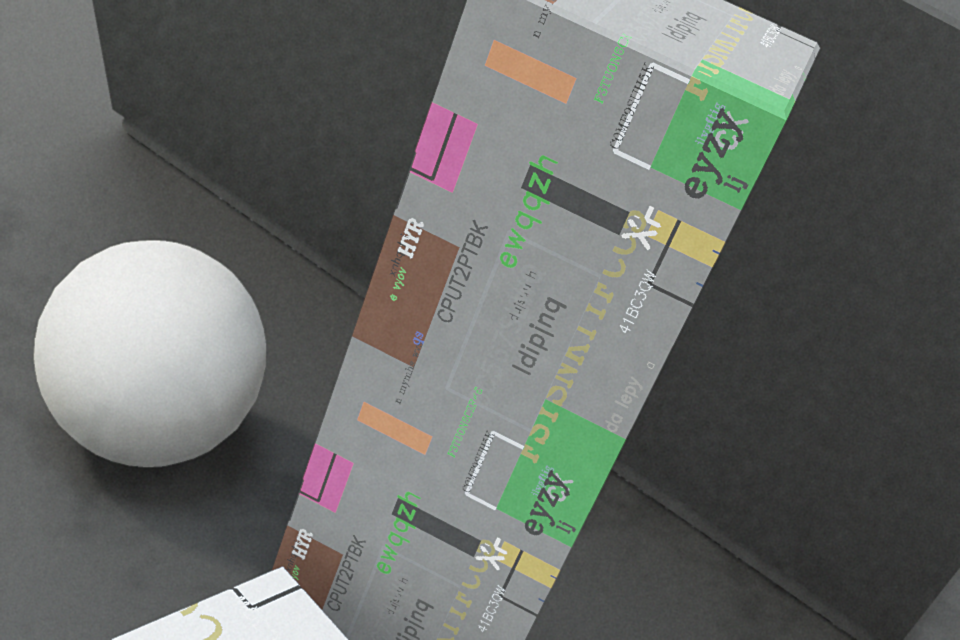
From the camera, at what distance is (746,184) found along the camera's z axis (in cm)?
19.2

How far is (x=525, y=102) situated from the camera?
197mm

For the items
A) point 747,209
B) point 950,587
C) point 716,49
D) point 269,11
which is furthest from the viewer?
point 950,587

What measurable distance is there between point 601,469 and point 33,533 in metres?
0.17

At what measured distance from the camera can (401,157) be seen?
0.39 meters

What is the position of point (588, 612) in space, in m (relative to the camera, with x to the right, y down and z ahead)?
(0.029, 0.078, 0.365)

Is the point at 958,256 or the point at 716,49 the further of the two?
the point at 958,256

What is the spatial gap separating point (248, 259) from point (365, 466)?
222 mm

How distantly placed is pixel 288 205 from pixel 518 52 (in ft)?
0.85

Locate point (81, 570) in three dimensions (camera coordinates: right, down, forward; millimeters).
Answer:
(-93, 58, 321)

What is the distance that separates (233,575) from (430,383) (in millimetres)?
133

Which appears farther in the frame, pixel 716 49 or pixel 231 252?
pixel 231 252

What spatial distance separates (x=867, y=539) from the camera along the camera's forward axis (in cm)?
35.9

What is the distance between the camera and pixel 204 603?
23.0 centimetres

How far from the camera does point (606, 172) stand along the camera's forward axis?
19.8 cm

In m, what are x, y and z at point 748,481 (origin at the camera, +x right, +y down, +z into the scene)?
(0.073, 0.044, 0.377)

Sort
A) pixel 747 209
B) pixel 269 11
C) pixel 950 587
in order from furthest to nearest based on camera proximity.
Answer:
pixel 950 587
pixel 269 11
pixel 747 209

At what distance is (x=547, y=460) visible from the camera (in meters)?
0.22

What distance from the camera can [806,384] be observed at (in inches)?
13.24

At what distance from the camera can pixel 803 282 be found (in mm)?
315

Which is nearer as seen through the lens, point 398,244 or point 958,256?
point 398,244

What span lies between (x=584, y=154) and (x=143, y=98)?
29.8cm

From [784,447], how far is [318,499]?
15.7 cm
